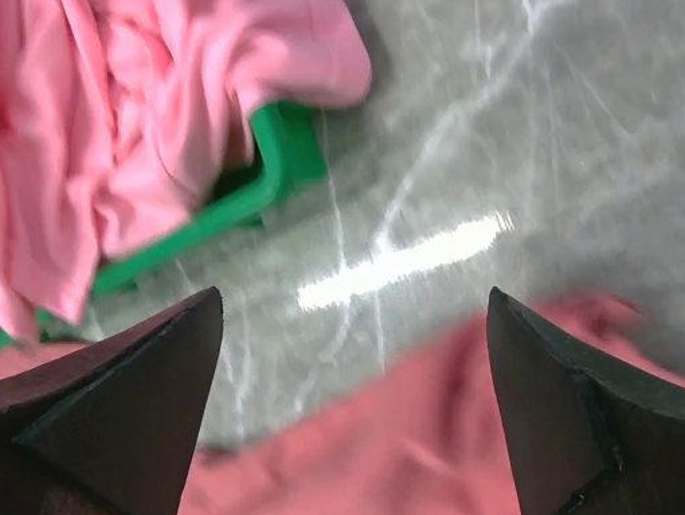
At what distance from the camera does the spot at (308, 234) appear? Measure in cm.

31.3 centimeters

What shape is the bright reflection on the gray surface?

It is a long, narrow strip, roughly a slanted rectangle.

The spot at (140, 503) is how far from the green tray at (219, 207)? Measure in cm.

18.0 centimeters

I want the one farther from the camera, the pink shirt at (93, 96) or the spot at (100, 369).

the pink shirt at (93, 96)

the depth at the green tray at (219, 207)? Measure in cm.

26.5 centimeters

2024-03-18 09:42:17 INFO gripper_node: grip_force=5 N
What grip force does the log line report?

The log line reports a grip force of 5 N.

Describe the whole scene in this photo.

A gray marbled surface with pale veins holds a green-rimmed container with pink fabric bunched in it and hanging over its edge. A reddish-pink cloth lies along the bottom of the view, with a dark gripper finger on each side. A bright reflection shines on the surface near the middle.

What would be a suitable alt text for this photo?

Two dark gripper fingers over reddish-pink cloth on a gray marbled surface, near a green-rimmed container holding pink fabric.

